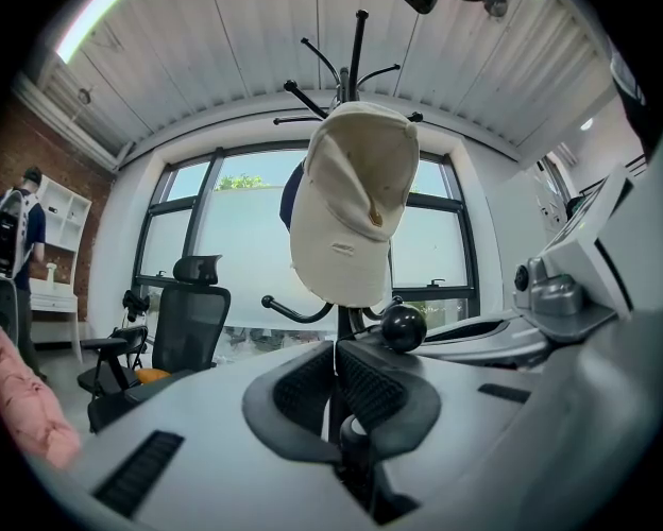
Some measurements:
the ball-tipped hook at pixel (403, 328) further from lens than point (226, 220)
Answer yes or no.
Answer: no
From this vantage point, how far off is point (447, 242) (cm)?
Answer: The camera is 124.3cm from point (447, 242).
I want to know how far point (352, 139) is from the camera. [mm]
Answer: 128mm or so.
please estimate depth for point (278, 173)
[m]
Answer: Roughly 1.400m.
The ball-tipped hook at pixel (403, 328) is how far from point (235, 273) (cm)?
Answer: About 139.9cm apart.
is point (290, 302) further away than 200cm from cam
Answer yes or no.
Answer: no
